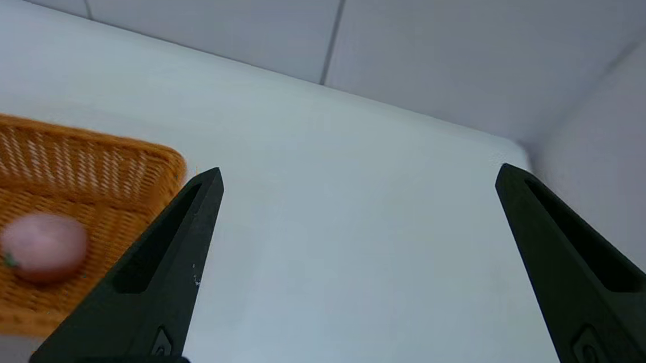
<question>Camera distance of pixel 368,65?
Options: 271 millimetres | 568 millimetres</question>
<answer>568 millimetres</answer>
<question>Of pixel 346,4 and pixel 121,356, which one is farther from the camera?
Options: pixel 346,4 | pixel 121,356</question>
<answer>pixel 346,4</answer>
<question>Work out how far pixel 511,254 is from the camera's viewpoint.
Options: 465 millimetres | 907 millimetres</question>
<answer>465 millimetres</answer>
